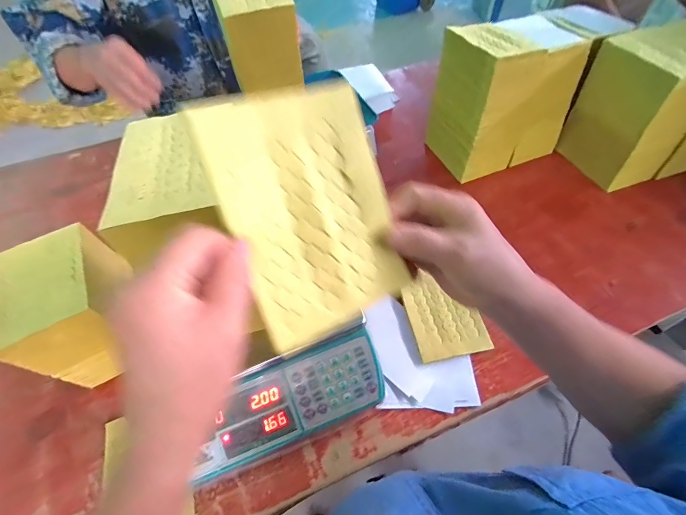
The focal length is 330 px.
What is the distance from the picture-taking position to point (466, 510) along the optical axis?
23.5cm

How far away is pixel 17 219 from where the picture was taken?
810 mm

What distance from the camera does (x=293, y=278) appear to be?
8.97 inches

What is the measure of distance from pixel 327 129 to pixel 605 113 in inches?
24.77

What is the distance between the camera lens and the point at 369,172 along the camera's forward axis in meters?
0.248

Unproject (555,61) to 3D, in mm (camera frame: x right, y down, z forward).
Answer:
(376, -345, 586)

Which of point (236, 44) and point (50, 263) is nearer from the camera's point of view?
point (50, 263)

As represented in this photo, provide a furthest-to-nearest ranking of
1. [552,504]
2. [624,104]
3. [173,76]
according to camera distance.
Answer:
[173,76] → [624,104] → [552,504]

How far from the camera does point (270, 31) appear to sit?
557 mm

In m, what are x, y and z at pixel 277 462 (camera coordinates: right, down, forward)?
(-0.089, 0.277, 0.447)

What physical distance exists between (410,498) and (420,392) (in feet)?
0.785

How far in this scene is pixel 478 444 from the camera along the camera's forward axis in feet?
4.424

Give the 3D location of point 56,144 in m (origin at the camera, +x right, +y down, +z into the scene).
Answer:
(-1.847, -0.729, 2.140)

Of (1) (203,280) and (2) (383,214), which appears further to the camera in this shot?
(2) (383,214)

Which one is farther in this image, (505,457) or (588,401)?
(505,457)

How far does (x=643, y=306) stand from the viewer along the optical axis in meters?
0.547

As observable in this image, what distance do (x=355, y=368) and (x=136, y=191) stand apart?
1.086ft

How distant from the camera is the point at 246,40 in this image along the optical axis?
1.848 ft

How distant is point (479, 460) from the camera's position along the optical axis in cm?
134.5

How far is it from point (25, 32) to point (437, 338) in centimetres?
96.6

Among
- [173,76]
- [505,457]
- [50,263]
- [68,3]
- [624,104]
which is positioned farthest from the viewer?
[505,457]

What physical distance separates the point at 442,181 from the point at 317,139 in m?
0.575

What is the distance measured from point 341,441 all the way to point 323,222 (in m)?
0.362
